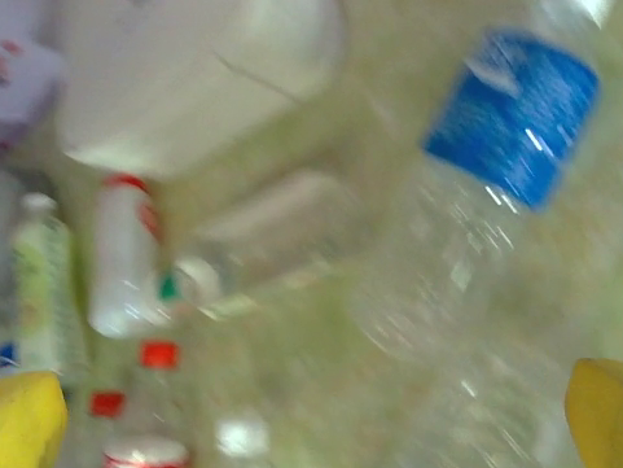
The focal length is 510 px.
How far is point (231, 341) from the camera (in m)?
0.399
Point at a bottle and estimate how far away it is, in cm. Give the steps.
Position in the image: (500, 143)
Edge pixels: (433, 127), (555, 191)
Span in the image = √((555 − 433)² + (191 − 127)²) = 138 px
Actual span ≈ 6.6 cm
Depth = focal length × actual span / span in the image = 510 × 6.6 / 138 = 24.4 cm
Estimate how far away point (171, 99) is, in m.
0.366
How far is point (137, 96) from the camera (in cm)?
38.4
